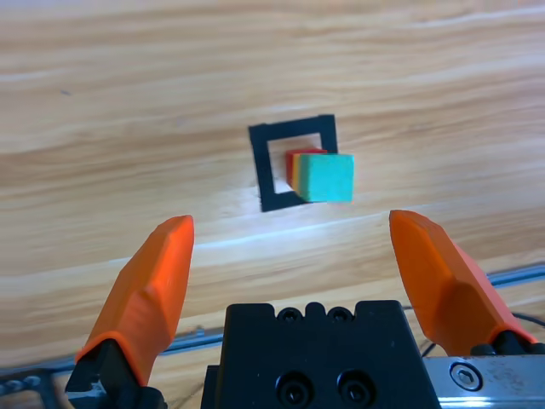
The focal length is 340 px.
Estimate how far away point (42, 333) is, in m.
0.408
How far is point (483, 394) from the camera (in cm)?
6.6
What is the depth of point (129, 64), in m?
0.358
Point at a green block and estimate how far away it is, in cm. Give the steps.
Location: (334, 187)
Edges: (326, 154), (326, 201)
Apparent size = 201 - 154 = 47 px
Physical size: about 4.3 cm
Distance = focal length * physical size / apparent size = 340 * 4.3 / 47 = 31.1 cm
